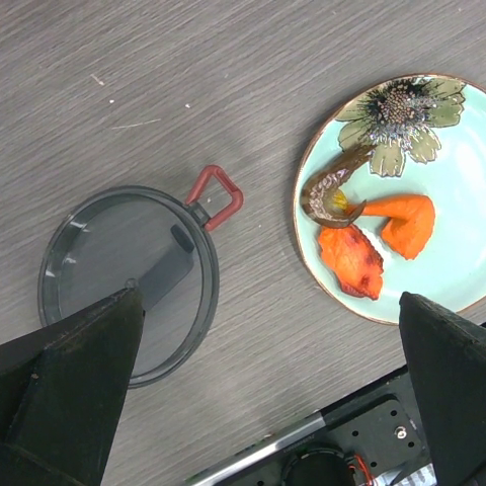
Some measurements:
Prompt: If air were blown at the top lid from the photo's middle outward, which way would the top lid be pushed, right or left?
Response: left

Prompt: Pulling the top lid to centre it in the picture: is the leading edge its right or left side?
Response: right

